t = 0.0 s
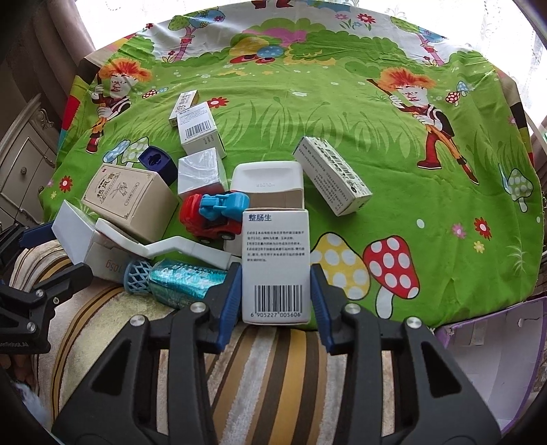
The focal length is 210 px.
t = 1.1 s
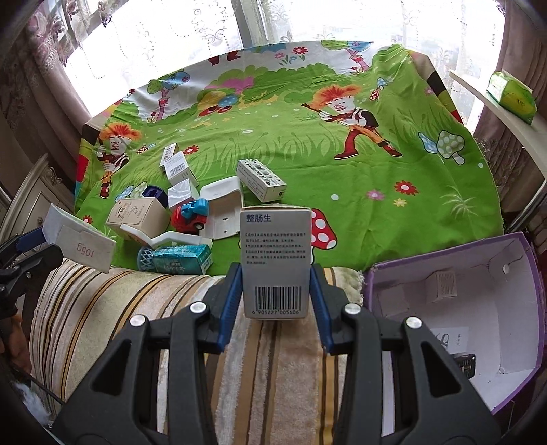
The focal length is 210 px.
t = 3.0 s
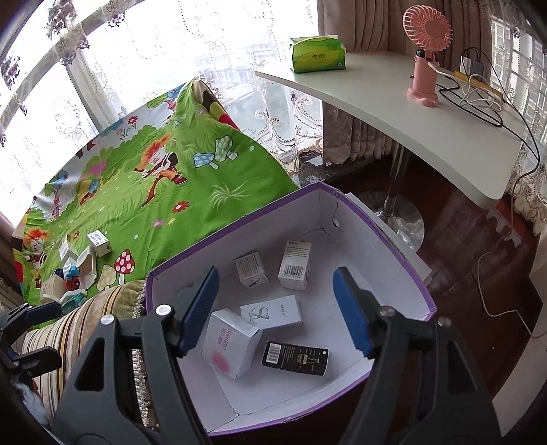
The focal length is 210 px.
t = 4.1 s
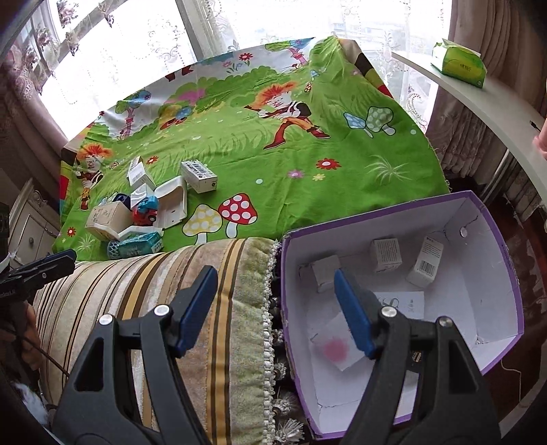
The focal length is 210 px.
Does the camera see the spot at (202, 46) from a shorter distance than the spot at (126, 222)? no
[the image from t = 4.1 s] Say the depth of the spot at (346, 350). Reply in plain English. The photo places the spot at (346, 350) at a depth of 0.204 meters.
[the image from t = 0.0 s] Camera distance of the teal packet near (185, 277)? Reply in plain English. The teal packet near (185, 277) is at a depth of 0.131 meters.
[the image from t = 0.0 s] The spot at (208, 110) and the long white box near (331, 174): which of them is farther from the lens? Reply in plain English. Seen from the camera, of the spot at (208, 110) and the long white box near (331, 174) the further one is the spot at (208, 110).
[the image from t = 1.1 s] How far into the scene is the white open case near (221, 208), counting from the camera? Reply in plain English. From the lens, the white open case near (221, 208) is about 0.277 meters away.
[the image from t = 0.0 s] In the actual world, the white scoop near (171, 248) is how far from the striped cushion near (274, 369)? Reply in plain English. Measured point to point, the white scoop near (171, 248) and the striped cushion near (274, 369) are 0.114 meters apart.
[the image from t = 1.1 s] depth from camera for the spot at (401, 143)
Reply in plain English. The distance between the camera and the spot at (401, 143) comes out to 0.301 meters.
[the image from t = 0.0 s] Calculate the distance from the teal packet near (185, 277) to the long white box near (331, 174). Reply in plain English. The distance from the teal packet near (185, 277) to the long white box near (331, 174) is 0.133 meters.
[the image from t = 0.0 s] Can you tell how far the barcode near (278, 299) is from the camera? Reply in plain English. The scene depth at the barcode near (278, 299) is 0.109 meters.
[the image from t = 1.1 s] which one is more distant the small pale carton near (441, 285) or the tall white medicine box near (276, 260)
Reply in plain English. Between the tall white medicine box near (276, 260) and the small pale carton near (441, 285), the one that lies farther from the camera is the small pale carton.
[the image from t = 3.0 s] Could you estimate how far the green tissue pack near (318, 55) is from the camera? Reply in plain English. The distance from the camera to the green tissue pack near (318, 55) is 0.385 meters.
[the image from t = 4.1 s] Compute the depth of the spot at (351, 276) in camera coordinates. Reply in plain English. The scene depth at the spot at (351, 276) is 0.101 meters.
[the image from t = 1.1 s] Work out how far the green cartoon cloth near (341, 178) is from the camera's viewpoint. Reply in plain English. The depth of the green cartoon cloth near (341, 178) is 0.283 meters.
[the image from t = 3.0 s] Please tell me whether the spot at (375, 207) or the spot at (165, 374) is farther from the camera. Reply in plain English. Of the pair the spot at (375, 207) and the spot at (165, 374), the one farther out is the spot at (375, 207).
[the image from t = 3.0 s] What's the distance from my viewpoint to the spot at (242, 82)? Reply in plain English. Seen from the camera, the spot at (242, 82) lies at a depth of 0.655 meters.
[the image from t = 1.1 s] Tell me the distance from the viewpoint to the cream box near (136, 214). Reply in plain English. Seen from the camera, the cream box near (136, 214) lies at a depth of 0.245 meters.
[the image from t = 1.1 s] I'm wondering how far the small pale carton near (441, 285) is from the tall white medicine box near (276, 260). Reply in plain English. The actual distance between the tall white medicine box near (276, 260) and the small pale carton near (441, 285) is close to 0.270 meters.
